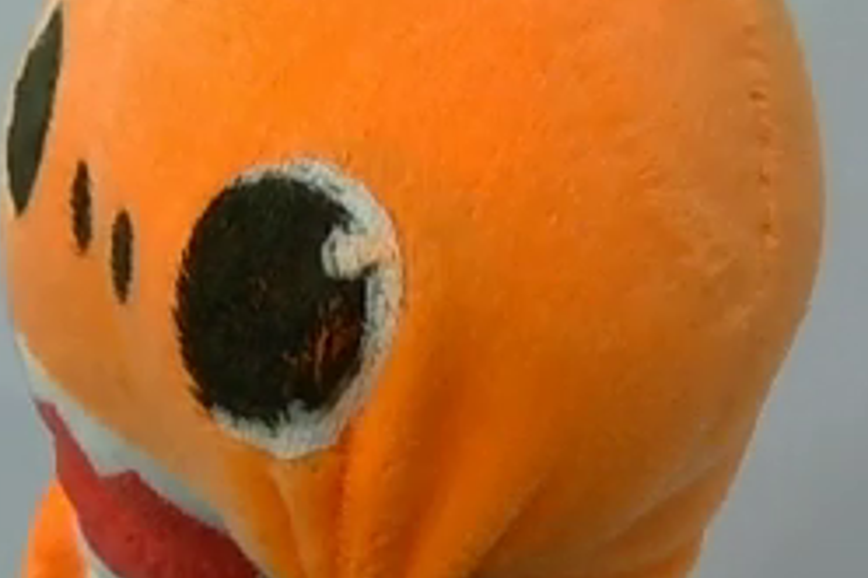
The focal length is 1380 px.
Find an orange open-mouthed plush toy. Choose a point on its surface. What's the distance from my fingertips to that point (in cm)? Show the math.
Where the fingertips would meet: pixel (385, 559), depth ≈ 14.9 cm
Orange open-mouthed plush toy: pixel (414, 204), depth ≈ 10.8 cm
Ahead = object depth - fingertip depth = 10.8 - 14.9 = -4.1 cm
Right of the fingertips ≈ 0.3 cm
Down from the fingertips ≈ -3.3 cm
Straight-line distance = √(ahead² + right² + down²) = √((-4.1)² + 0.3² + (-3.3)²) = 5.3 cm
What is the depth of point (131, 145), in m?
0.121
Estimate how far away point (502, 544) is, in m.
0.118
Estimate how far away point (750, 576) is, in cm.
72.0
